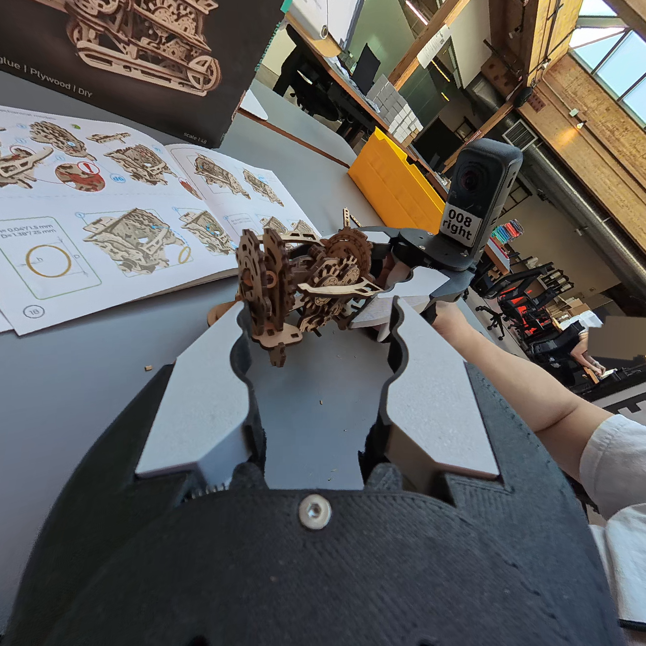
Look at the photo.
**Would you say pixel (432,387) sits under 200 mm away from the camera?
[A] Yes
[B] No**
A

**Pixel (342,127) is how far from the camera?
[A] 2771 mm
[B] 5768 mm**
A

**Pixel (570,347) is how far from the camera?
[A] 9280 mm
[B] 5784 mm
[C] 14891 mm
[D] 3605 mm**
D

